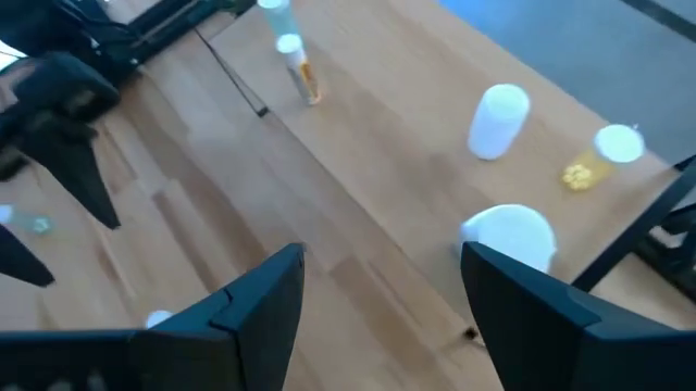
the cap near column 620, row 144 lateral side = Right.
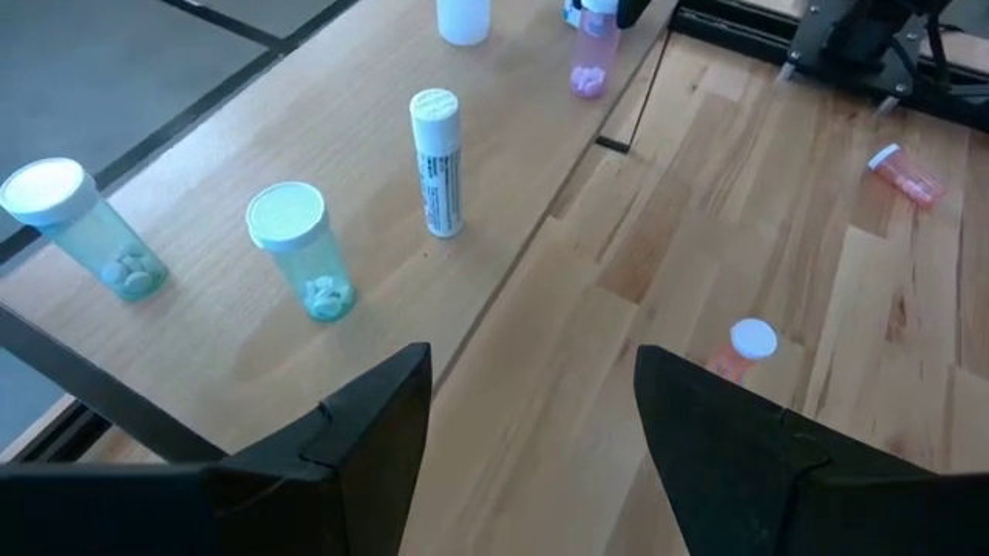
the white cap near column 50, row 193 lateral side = Left.
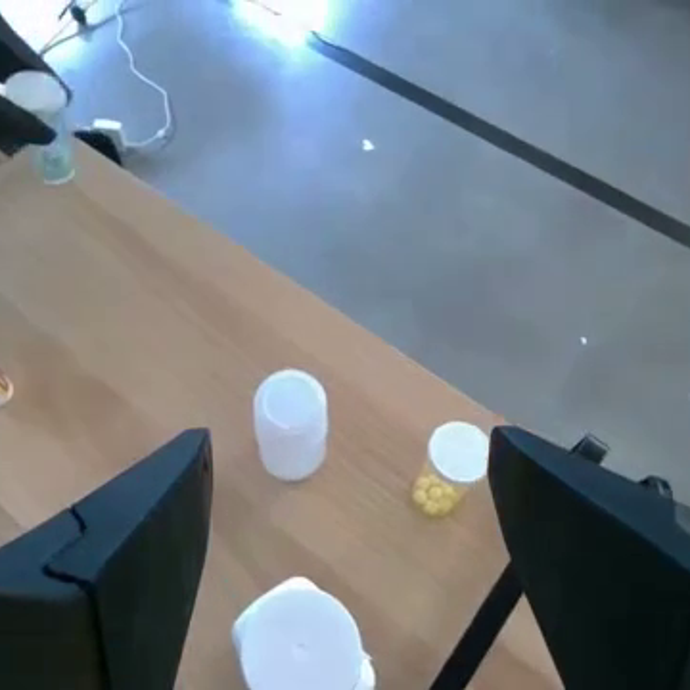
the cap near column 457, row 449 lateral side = Right.
